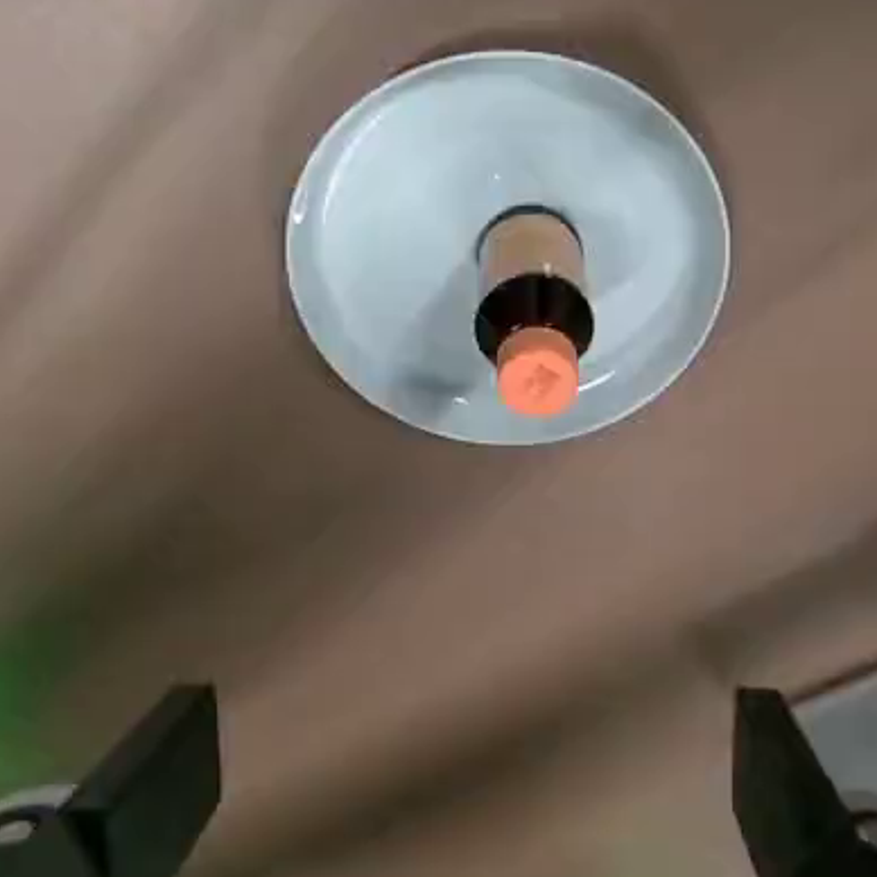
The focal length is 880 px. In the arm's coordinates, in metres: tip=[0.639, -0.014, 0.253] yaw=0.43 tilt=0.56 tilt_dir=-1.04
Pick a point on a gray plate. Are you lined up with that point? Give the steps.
Gray plate: at (401, 236)
Going straight down, the gripper lands at: (476, 155)
Gap right in the image: about -0.034 m
Gap up in the image: about -0.035 m
Image right, in the arm's axes = (cos(yaw), sin(yaw)) = (cos(0.43), sin(0.43)) = (0.909, 0.417)
Image up, in the arm's axes = (-sin(yaw), cos(yaw)) = (-0.417, 0.909)
Move = gap right * image right + gap up * image up = -0.034 * (0.909, 0.417) + (-0.035) * (-0.417, 0.909) = (-0.016, -0.046) m
Goal = tip + move = (0.639, -0.014) + (-0.016, -0.046) = (0.623, -0.060) m
Distance to move = sqrt((-0.016)^2 + (-0.046)^2) = 0.049 m
Lined up (within 0.02 m)? 0.049 >= 0.02, so no
